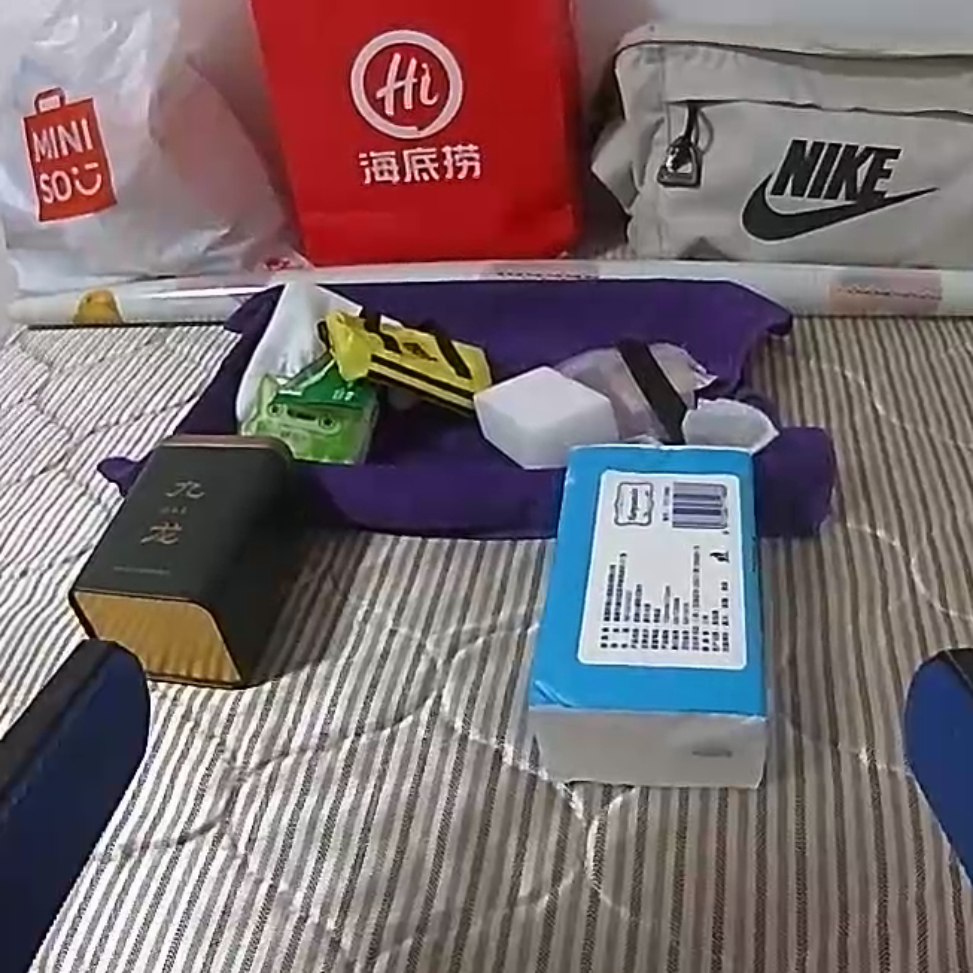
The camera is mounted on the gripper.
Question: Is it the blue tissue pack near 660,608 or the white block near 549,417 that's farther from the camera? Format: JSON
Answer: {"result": "white block"}

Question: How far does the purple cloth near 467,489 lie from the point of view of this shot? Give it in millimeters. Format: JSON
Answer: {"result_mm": 469}

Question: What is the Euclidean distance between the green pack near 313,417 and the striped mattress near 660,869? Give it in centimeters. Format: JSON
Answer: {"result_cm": 30.8}

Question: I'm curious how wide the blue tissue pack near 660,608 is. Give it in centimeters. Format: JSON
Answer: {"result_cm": 8.9}

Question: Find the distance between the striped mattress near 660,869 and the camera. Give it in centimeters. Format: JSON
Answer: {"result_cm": 32.1}

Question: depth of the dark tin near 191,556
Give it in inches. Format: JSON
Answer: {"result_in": 15.6}

